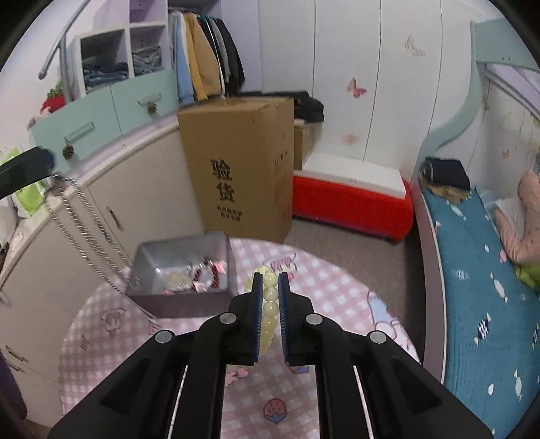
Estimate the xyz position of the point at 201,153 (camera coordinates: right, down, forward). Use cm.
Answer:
(-31.0, -32.7, 85.7)

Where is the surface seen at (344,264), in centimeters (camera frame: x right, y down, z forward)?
(42.7, 22.5, 115.6)

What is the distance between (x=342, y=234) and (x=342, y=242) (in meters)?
0.071

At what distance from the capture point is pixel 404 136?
3.448ft

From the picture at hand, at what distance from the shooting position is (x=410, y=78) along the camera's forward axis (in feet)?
2.587

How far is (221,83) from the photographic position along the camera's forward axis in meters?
0.925

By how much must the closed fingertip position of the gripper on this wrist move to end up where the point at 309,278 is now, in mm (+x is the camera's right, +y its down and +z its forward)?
(56, 41, 171)

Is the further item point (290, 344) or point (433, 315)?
point (433, 315)

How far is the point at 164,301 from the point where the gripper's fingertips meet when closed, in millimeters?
168

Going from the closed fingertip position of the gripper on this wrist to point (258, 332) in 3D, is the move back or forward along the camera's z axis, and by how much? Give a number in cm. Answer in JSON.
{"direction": "back", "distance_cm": 5.4}

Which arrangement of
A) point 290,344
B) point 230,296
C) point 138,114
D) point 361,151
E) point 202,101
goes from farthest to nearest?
point 361,151
point 202,101
point 138,114
point 230,296
point 290,344

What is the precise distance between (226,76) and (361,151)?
3.273 feet

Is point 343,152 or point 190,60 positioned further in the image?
point 343,152

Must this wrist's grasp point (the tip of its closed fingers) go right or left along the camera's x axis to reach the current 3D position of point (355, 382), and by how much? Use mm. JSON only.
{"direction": "right", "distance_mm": 24}

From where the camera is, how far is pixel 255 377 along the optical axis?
7.79 inches

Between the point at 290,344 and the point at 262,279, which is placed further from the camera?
the point at 262,279

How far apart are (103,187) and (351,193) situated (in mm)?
1192

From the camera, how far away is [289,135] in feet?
3.009

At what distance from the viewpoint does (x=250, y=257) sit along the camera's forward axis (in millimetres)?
334

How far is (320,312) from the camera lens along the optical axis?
25.8 cm

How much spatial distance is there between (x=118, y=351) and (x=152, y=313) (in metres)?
0.094

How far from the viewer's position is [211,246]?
29.7 cm

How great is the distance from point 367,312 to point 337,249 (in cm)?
103.0

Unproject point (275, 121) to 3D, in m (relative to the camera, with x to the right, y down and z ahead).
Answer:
(0.015, -0.407, 0.736)

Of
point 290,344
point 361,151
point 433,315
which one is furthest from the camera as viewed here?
point 361,151

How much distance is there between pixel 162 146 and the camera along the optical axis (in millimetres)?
782

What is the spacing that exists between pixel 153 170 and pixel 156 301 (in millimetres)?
753
